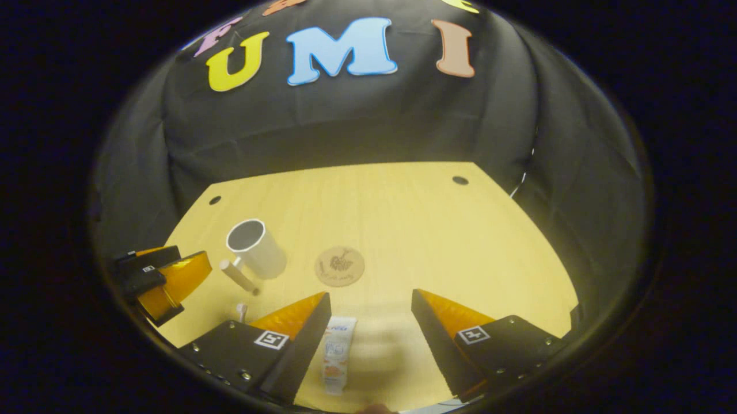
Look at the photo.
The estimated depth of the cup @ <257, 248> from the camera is nine inches.
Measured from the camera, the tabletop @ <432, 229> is fifteen inches away.
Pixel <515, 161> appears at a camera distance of twenty-one inches.
